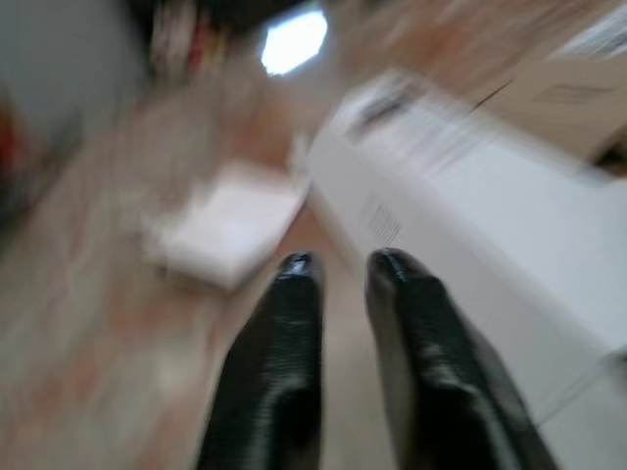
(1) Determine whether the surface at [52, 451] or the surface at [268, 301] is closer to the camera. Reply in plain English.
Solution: Closer: the surface at [268, 301]
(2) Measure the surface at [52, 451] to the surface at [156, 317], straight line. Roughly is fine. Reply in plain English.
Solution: Straight line: 9 centimetres.
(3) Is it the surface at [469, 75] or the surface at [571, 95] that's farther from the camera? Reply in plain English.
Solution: The surface at [469, 75] sits farther back.
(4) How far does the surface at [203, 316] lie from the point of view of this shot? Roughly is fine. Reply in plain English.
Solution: Depth: 25 centimetres.
